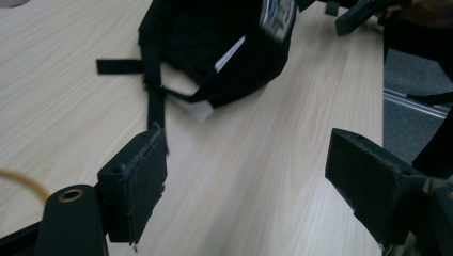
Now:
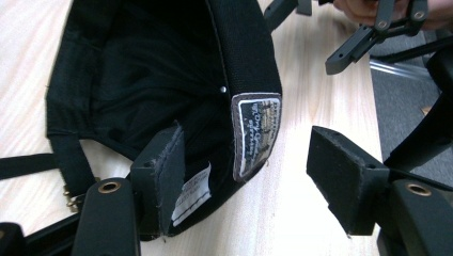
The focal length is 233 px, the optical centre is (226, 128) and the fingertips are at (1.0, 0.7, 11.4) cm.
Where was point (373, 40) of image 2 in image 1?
[374, 8]
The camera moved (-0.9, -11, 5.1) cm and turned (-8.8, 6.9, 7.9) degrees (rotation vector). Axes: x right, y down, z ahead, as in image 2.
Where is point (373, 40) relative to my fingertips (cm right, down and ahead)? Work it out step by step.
Match in image 1: (374, 8)
Lens distortion: small
With the camera's turn undone = (374, 8) rotated by (8.8, -6.9, -7.9) degrees = (329, -50)
Shift in y = -50 - 40 = -90 px
Pixels from centre = -50 - 128 = -178 px
Depth = (focal length * move down - pixels from centre * move ahead) / shift = (233 * (-11) - (-178) * 5.1) / (-90) = (-2563 - (-907.8)) / (-90) = -1655.2 / (-90) = 18.4 cm
Right of the camera ~ 11.8 cm
Down from the camera ~ -7.0 cm
From the fingertips = (right, down, depth) - fingertips = (11.8, -7.0, 18.4) - (1.0, 0.7, 11.4) = (10.8, -7.7, 7.0) cm
If I closed now, would that point be between the fingertips? no
